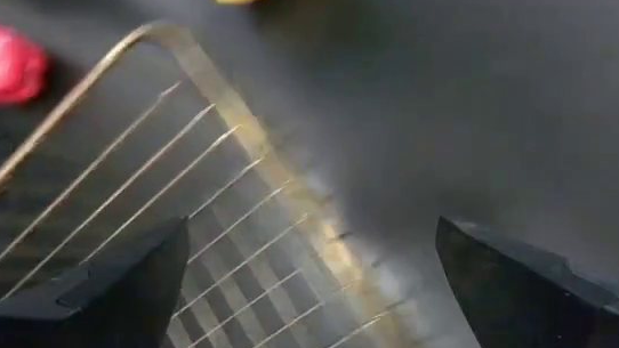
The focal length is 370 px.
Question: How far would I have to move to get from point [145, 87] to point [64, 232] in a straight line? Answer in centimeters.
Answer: 14.6 centimeters

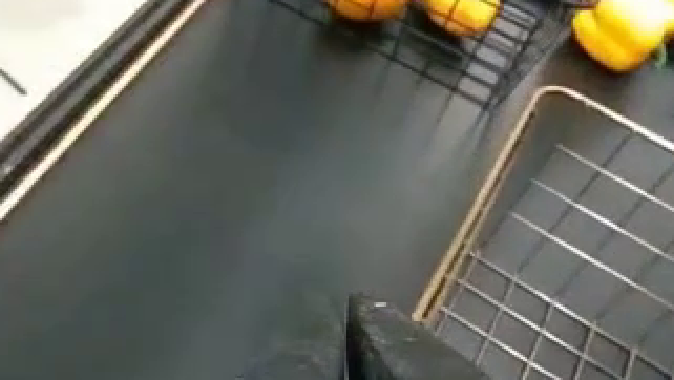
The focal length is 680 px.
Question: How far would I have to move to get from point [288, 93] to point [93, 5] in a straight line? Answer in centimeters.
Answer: 138.9 centimeters

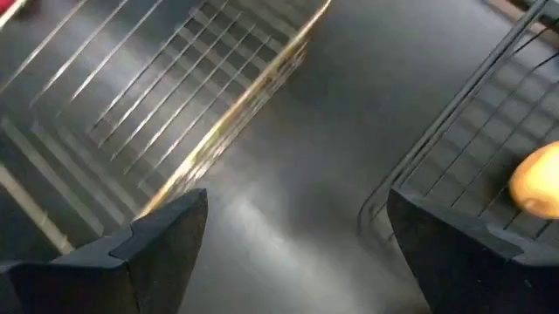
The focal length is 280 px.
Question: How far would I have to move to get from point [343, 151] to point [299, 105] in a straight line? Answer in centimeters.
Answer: 7.3 centimeters

